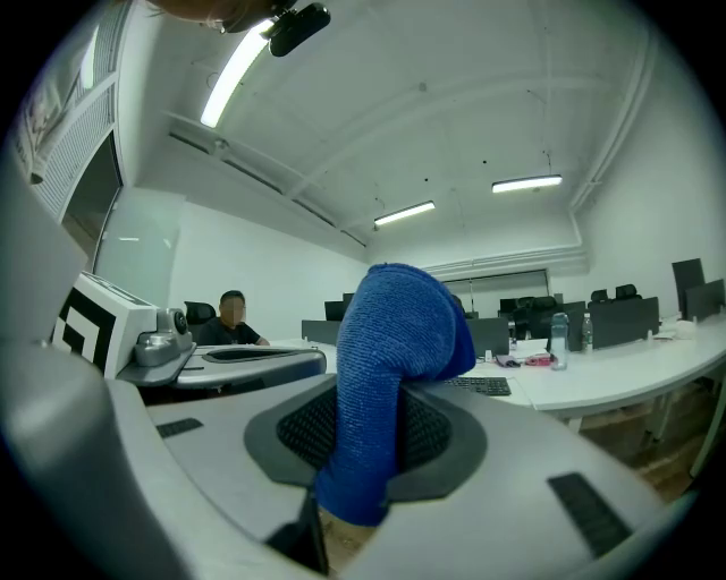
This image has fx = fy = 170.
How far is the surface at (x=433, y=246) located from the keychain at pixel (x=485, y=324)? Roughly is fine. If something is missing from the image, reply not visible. not visible
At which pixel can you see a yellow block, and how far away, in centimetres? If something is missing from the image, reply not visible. not visible
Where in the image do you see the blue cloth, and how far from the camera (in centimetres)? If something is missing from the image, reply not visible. (x=385, y=385), 8 cm
